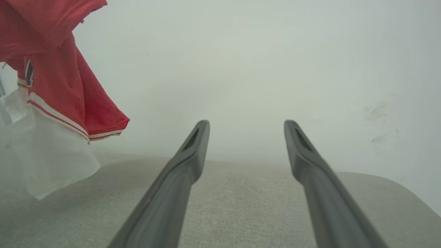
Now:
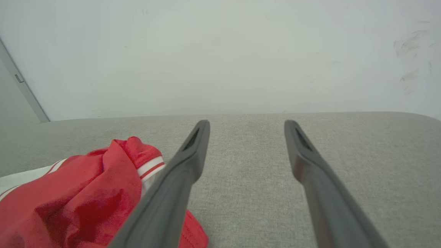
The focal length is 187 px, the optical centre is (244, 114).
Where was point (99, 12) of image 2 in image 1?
[99, 48]
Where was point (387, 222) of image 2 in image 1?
out of view
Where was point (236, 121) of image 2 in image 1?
[216, 172]
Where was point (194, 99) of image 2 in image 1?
[178, 139]
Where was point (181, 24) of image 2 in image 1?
[176, 70]
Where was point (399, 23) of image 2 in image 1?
[369, 93]
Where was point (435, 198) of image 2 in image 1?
out of view
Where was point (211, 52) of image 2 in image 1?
[201, 98]
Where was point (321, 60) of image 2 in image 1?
[301, 117]
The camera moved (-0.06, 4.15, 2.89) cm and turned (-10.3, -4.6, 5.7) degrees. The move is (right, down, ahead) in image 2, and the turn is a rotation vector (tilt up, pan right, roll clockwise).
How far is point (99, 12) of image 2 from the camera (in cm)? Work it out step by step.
In image 1: (99, 48)
Lens distortion: too large to triangulate
Estimated depth ≈ 56.3 cm
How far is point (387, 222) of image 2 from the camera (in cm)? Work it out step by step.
In image 1: out of view, so can't triangulate
Estimated depth ≈ 18.4 cm
